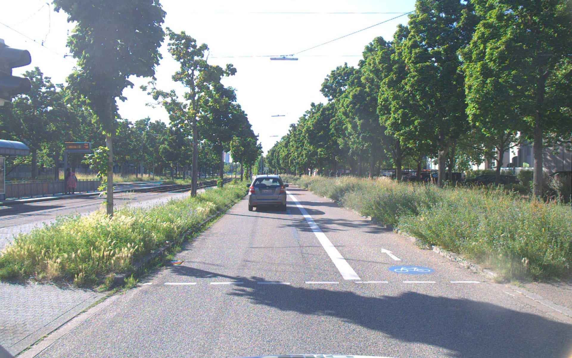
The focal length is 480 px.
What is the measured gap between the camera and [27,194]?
91.5 ft

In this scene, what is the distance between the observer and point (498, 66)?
2187 centimetres

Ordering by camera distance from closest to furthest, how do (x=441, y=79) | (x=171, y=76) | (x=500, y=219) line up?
(x=500, y=219)
(x=171, y=76)
(x=441, y=79)

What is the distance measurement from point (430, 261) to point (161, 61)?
7364mm

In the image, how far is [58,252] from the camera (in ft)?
25.3

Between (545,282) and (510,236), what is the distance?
0.87 m

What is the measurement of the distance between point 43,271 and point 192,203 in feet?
34.0

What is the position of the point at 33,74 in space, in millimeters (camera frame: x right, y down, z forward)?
(-30416, -11425, 56959)

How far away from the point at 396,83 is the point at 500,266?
983 inches

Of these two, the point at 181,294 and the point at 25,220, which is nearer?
the point at 181,294

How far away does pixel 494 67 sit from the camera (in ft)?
64.9

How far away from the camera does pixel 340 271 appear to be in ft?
26.0

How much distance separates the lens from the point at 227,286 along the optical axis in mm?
6897

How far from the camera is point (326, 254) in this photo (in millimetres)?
9406

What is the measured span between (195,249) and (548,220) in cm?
680

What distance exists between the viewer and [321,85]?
222 ft

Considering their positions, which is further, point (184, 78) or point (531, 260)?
point (184, 78)

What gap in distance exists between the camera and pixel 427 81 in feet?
93.3

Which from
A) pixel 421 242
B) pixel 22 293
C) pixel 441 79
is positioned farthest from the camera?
pixel 441 79

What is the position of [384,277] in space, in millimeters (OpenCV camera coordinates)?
(1432, 1469, 7331)

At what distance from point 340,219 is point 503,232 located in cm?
875

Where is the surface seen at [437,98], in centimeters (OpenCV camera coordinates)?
(937, -474, 3075)

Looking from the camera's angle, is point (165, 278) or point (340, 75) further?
point (340, 75)
